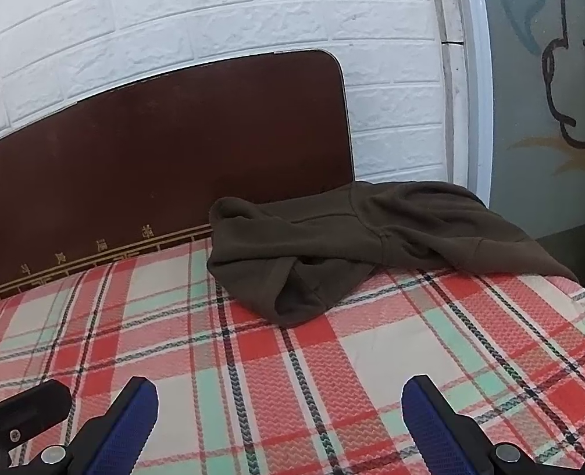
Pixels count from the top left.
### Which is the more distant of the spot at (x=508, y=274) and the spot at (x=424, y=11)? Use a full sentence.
As for the spot at (x=508, y=274) and the spot at (x=424, y=11), the farther away is the spot at (x=424, y=11).

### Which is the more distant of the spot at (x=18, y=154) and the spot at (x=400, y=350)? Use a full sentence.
As for the spot at (x=18, y=154) and the spot at (x=400, y=350), the farther away is the spot at (x=18, y=154).

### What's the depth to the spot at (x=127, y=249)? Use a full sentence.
From the lens, the spot at (x=127, y=249) is about 0.493 meters away.

